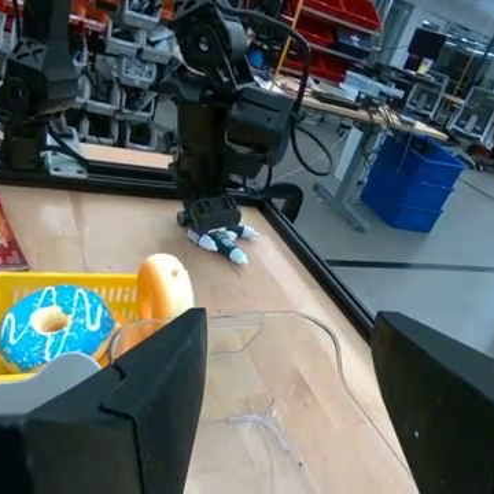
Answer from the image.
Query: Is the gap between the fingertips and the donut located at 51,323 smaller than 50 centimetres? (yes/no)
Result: yes
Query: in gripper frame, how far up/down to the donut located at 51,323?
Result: down 11.1 centimetres
